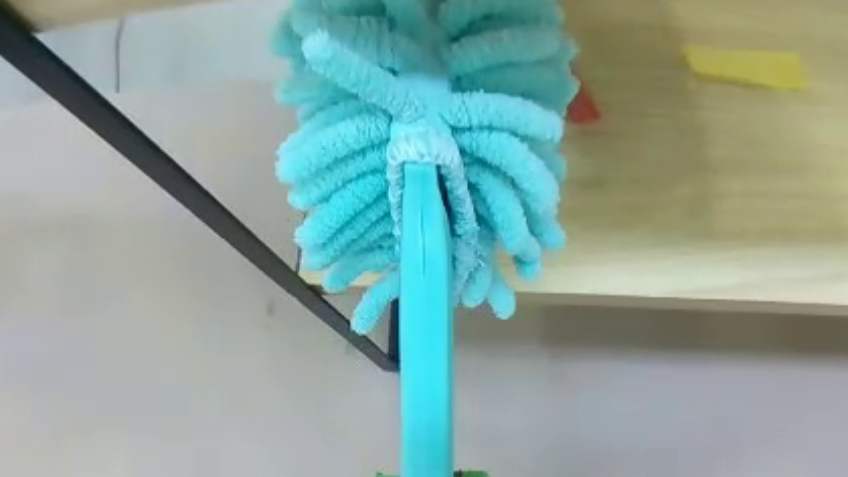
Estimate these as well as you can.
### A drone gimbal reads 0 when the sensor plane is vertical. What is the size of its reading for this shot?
About 67°

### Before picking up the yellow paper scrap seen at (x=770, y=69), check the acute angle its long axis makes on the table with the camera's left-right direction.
About 5°

